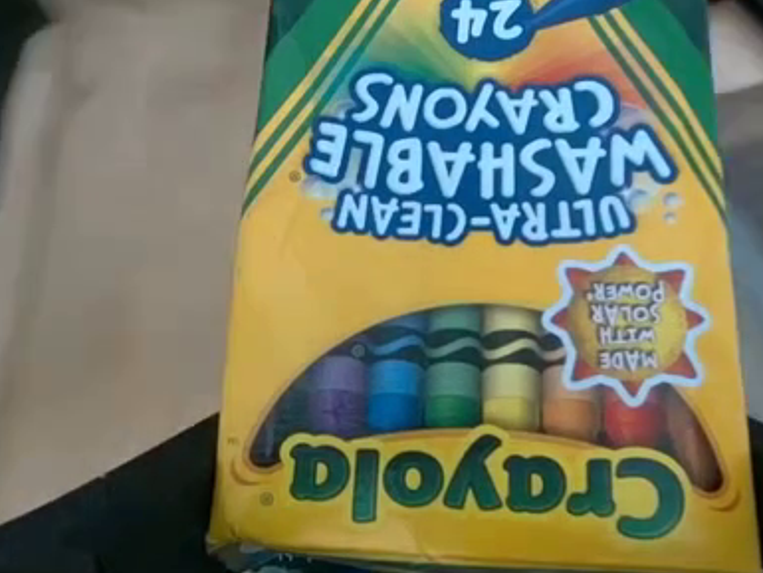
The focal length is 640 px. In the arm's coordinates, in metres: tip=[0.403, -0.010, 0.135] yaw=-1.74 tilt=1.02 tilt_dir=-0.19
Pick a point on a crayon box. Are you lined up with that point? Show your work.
Crayon box: pixel (486, 425)
Going straight down, the gripper lands at: (465, 420)
Error right in the image ≈ -0.001 m
Error up in the image ≈ -0.013 m
Image right, in the arm's axes = (cos(yaw), sin(yaw)) = (cos(-1.74), sin(-1.74)) = (-0.168, -0.986)
Image up, in the arm's axes = (-sin(yaw), cos(yaw)) = (0.986, -0.168)
Move = error right · image right + error up · image up = -0.001 · (-0.168, -0.986) + (-0.013) · (0.986, -0.168) = (-0.013, 0.003) m
Goal = tip + move = (0.403, -0.010) + (-0.013, 0.003) = (0.390, -0.007) m
Length of the move = √((-0.013)² + 0.003²) = 0.013 m
Lined up (within 0.02 m)? 0.013 < 0.02, so yes
